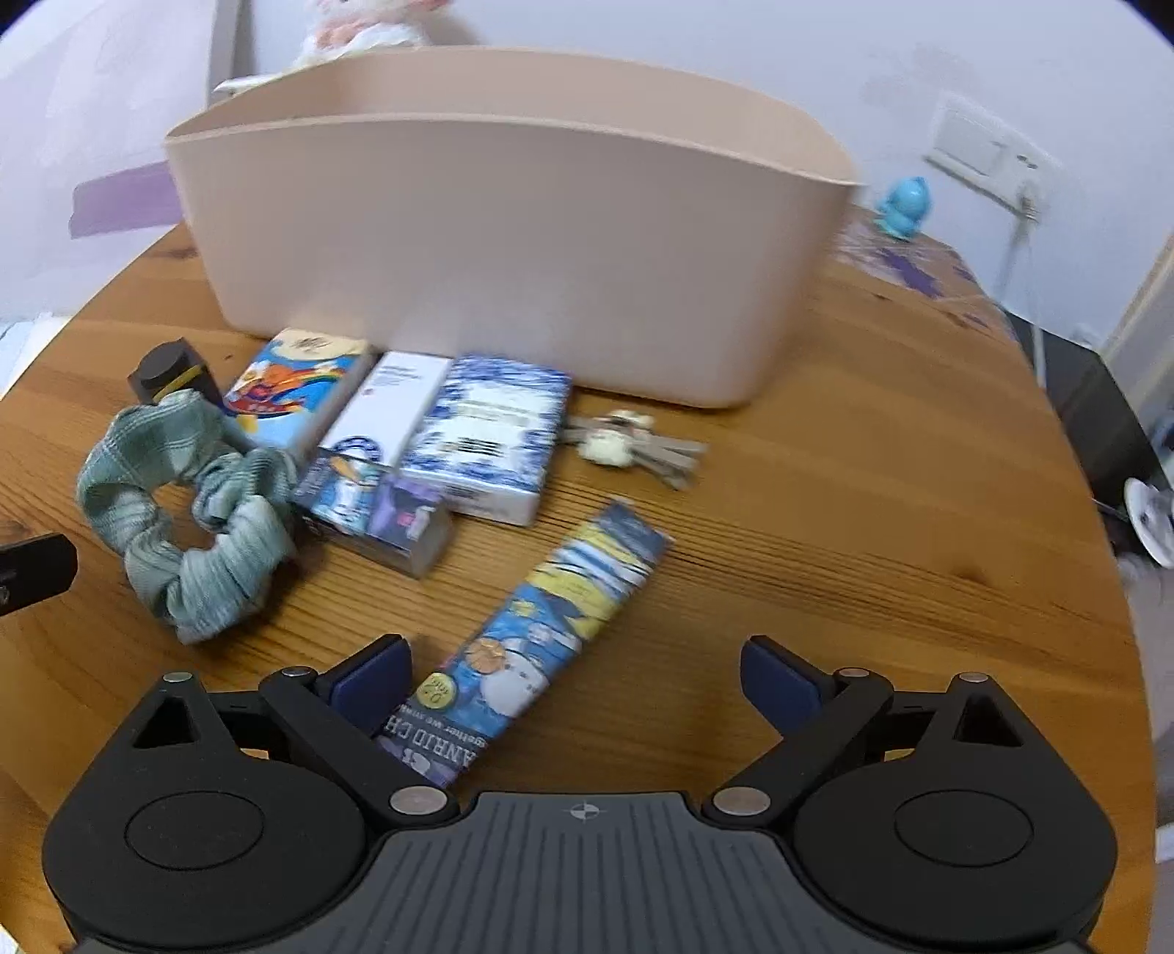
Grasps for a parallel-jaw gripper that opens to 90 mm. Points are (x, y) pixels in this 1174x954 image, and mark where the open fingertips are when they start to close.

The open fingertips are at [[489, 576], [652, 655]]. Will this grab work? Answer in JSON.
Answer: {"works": true}

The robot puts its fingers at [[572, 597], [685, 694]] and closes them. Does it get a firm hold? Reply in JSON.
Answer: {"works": false, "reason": "finger_hits_object"}

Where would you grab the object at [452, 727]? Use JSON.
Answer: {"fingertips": [[481, 602], [598, 697]]}

